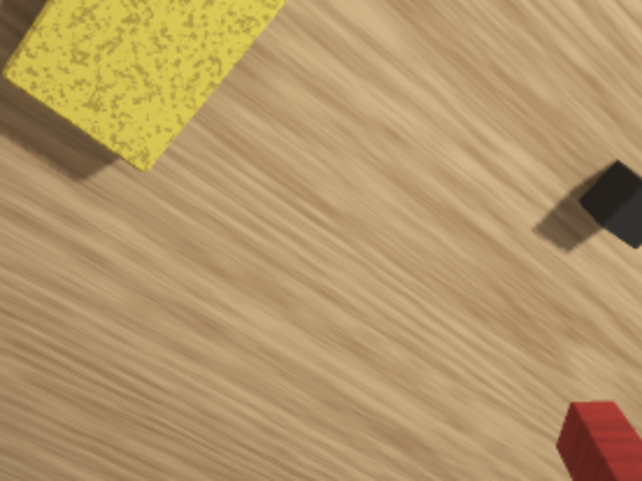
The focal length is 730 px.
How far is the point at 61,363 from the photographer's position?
0.39 metres

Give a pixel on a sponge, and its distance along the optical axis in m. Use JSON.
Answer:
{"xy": [157, 5], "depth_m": 0.269}

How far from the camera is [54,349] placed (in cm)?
38.5

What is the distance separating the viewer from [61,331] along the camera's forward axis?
1.243 ft

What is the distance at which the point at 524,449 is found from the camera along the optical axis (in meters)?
0.48

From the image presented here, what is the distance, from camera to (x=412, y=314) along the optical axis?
16.07 inches

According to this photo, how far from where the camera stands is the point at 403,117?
1.134 ft

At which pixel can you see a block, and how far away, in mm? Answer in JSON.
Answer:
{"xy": [626, 205], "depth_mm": 358}

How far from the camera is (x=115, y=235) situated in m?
0.35

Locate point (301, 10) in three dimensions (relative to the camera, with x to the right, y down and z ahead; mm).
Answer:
(-9, -96, 313)

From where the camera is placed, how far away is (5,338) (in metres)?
0.38
